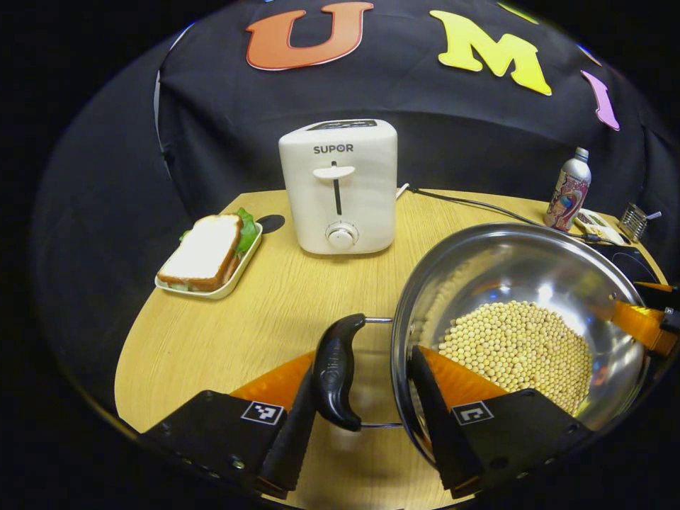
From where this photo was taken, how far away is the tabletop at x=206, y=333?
It's 18.5 cm away.
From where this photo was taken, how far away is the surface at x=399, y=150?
It's 44.4 cm away.
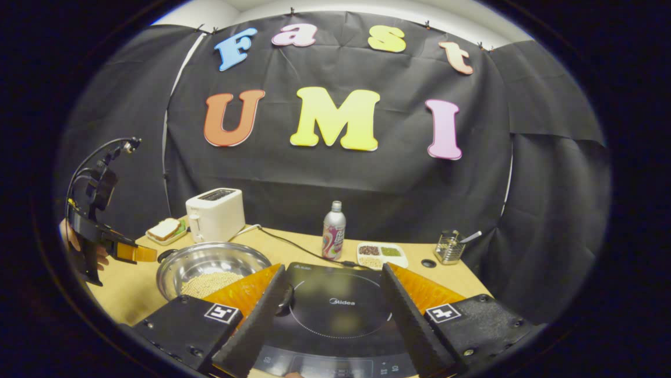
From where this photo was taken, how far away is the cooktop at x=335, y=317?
It's 25.0 cm away.
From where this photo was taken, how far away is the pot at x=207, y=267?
It's 32.5 cm away.
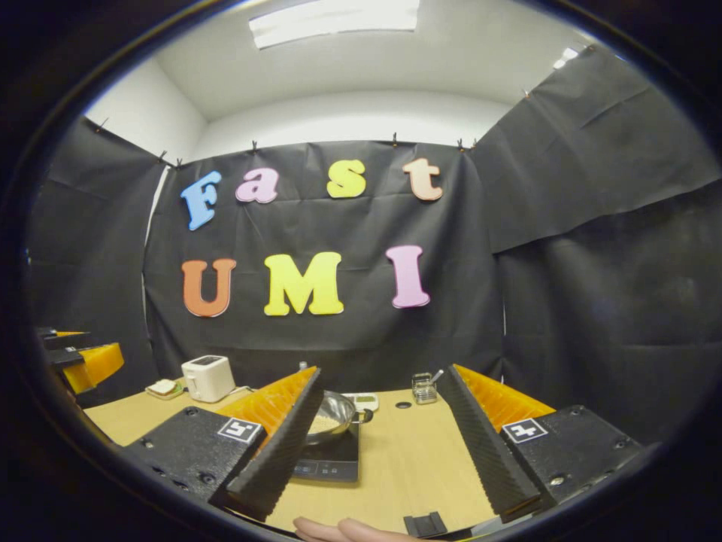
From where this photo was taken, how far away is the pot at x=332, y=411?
It's 53.0 cm away.
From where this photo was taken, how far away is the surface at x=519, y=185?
It's 78.0 cm away.
